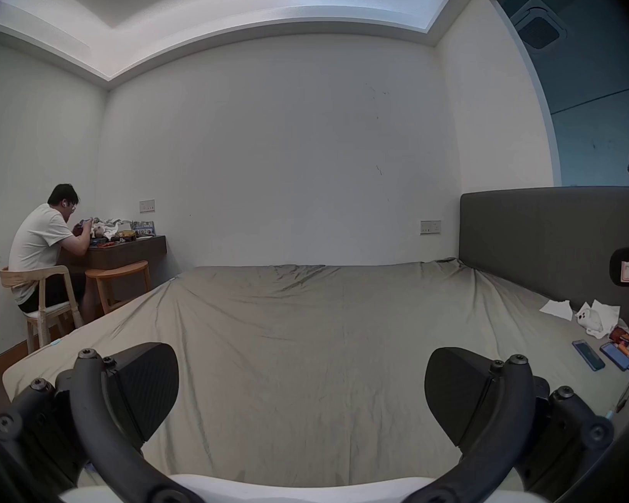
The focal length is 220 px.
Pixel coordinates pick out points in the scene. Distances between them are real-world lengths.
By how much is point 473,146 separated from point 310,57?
1.359 meters

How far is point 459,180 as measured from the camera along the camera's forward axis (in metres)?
1.381

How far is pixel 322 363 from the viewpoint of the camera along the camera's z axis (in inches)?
20.49

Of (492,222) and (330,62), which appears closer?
(492,222)

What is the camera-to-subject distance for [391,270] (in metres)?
1.310

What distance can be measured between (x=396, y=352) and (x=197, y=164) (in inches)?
64.12

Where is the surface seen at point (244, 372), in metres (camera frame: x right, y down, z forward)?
(-0.169, 0.302, 0.473)

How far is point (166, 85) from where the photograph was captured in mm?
1211

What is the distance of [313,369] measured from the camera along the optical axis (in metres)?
0.499

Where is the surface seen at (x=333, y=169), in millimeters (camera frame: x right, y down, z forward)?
(127, -542, 1378)

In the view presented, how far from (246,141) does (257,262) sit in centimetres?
85.2

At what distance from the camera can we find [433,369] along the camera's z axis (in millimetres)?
80

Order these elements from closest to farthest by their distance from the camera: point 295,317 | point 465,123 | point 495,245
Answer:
1. point 295,317
2. point 495,245
3. point 465,123

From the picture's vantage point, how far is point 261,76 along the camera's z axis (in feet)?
4.068

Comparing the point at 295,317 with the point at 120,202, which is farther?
the point at 120,202

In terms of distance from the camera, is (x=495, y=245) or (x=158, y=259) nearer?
(x=495, y=245)

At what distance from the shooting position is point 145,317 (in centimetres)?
67.0

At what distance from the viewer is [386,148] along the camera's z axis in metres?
1.349

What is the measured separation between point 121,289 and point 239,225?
0.902 metres

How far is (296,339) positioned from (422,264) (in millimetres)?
1148

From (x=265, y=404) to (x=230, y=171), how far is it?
1.408 m

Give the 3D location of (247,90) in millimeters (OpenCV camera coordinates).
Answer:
(-482, -1174, 1260)

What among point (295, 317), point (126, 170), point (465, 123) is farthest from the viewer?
point (126, 170)
